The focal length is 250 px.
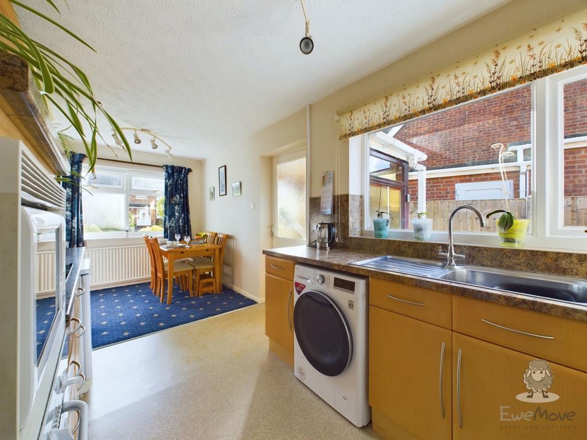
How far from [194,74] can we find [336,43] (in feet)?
3.81

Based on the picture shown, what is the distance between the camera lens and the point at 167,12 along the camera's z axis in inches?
56.4

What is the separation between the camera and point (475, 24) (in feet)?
4.81

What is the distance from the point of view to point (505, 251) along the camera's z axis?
1383 mm

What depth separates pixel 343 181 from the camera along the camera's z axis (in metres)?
2.22

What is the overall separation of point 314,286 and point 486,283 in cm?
98

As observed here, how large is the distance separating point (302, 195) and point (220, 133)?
60.6 inches

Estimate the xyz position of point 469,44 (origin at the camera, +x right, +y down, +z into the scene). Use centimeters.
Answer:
(107, -107, 150)

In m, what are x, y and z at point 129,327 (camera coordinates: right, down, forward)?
(-1.75, 1.15, 2.62)

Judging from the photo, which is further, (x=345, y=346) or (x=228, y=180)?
(x=228, y=180)

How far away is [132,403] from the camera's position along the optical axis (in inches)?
63.7

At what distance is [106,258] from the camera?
3.97 meters

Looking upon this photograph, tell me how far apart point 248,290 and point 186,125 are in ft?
7.82

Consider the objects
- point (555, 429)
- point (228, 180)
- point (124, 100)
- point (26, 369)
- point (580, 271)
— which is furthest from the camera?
point (228, 180)

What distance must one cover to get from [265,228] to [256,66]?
6.44 ft

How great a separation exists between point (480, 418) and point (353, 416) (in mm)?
671

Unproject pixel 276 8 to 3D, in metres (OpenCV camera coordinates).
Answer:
(-0.10, -1.20, 1.40)

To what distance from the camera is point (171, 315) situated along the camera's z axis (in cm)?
293

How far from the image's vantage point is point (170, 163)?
4602 millimetres

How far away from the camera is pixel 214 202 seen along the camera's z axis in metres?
4.58

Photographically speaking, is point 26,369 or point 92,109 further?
point 92,109

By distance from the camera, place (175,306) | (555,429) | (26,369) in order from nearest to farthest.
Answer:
1. (26,369)
2. (555,429)
3. (175,306)

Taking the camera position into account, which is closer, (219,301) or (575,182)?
(575,182)
